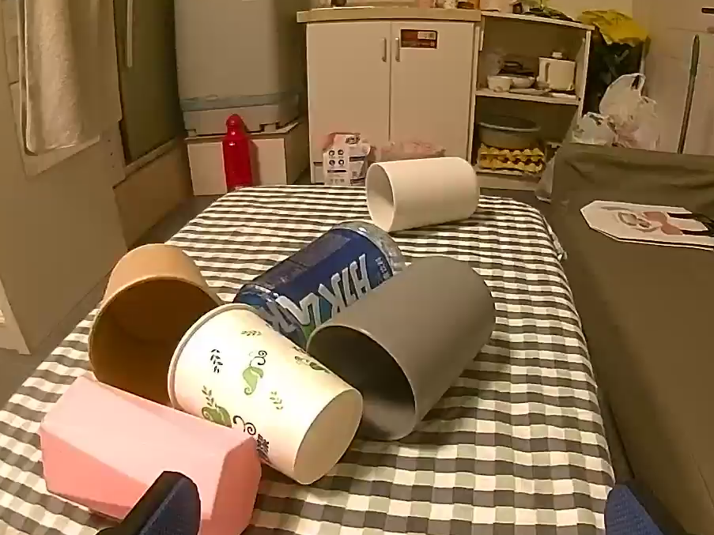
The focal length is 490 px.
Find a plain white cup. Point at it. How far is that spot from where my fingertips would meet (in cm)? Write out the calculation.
Where the fingertips would meet: pixel (409, 471), depth ≈ 12.9 cm
Plain white cup: pixel (406, 193), depth ≈ 44.8 cm
Forward = object depth - fingertip depth = 44.8 - 12.9 = 31.9 cm
Right of the fingertips ≈ 0.0 cm
Down from the fingertips ≈ -17.3 cm
Total distance = sqrt(forward^2 + right^2 + down^2) = sqrt(31.9^2 + 0.0^2 + (-17.3)^2) = 36.3 cm
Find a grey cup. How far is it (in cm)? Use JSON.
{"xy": [402, 343], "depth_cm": 23.0}
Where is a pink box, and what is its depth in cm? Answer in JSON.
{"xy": [108, 442], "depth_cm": 17.8}
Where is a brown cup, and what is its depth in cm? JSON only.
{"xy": [156, 296], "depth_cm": 26.0}
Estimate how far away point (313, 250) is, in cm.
30.1
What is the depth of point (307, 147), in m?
2.118
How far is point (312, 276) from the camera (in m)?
0.280
